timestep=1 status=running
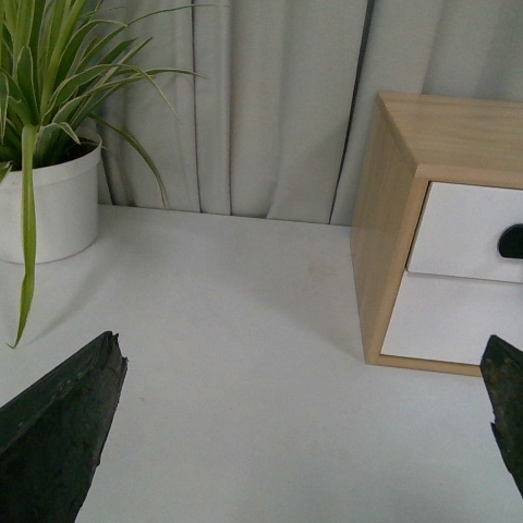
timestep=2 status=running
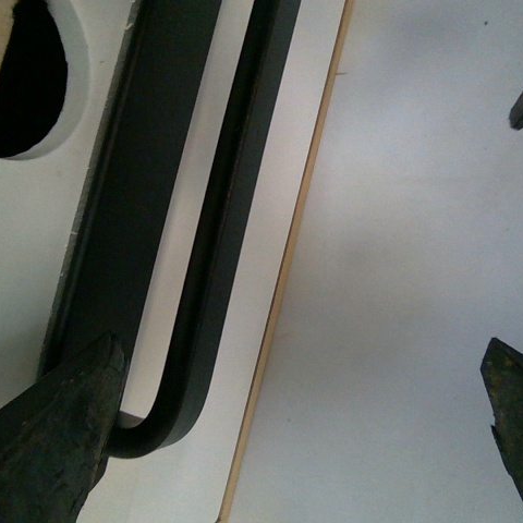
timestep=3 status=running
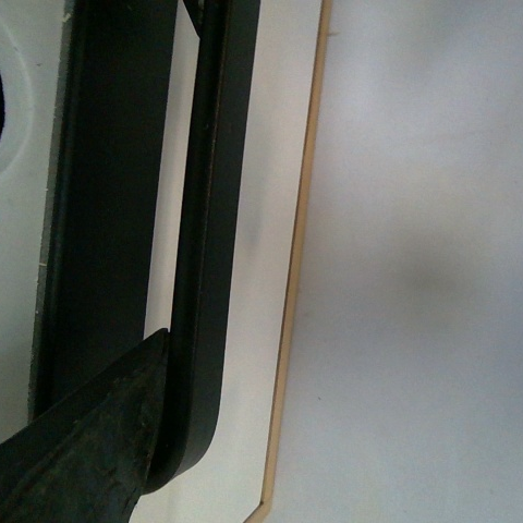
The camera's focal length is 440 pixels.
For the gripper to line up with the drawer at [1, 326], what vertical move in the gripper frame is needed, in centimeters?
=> 1.5 up
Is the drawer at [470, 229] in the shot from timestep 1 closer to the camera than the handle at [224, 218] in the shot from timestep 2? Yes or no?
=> No.
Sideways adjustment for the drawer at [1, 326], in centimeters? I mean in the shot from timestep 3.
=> 7.3 left
